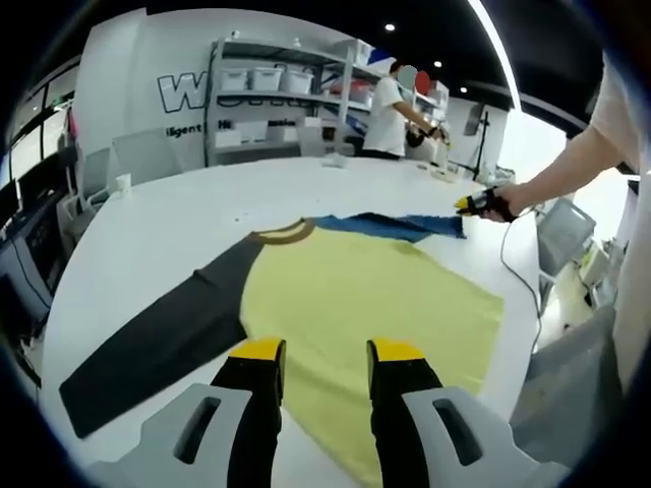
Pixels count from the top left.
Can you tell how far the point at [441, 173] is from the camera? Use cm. About 127.0 cm.
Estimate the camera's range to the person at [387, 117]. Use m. About 1.383 m.
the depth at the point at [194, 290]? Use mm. About 256 mm.
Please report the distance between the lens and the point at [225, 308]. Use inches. About 9.5 in.
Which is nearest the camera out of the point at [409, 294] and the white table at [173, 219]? The point at [409, 294].
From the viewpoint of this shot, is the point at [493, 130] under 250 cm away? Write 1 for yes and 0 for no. 0
